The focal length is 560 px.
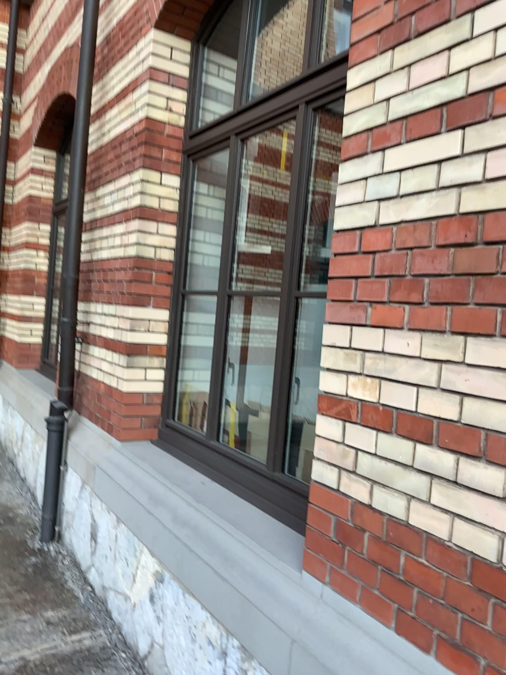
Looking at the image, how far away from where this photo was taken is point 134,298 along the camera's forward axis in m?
3.28

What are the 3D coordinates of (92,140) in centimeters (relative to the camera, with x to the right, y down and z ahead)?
(-106, -126, 370)

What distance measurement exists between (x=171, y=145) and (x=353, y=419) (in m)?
2.26

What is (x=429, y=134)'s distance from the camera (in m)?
1.44

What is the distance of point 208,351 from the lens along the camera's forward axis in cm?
330

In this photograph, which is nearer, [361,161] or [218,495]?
[361,161]

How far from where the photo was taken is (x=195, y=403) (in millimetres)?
3268

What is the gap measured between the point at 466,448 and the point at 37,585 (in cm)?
286

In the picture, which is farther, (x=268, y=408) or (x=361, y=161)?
(x=268, y=408)

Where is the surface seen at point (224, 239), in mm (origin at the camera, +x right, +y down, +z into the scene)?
(-141, -455, 2818)

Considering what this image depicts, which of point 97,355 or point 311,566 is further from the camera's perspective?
point 97,355

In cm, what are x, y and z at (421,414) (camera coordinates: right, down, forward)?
(42, 21, 139)

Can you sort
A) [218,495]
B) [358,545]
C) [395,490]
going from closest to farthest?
[395,490], [358,545], [218,495]

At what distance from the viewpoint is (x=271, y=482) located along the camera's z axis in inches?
94.5

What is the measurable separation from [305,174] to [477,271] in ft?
3.78

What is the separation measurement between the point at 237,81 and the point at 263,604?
9.56ft

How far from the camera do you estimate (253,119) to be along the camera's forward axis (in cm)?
258

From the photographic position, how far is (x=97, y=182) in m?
3.69

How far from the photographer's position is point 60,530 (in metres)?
3.80

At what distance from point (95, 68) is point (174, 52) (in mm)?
636

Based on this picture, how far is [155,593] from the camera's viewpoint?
2486 millimetres

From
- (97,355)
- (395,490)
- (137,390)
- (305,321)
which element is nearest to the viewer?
(395,490)

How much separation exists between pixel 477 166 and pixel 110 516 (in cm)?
256
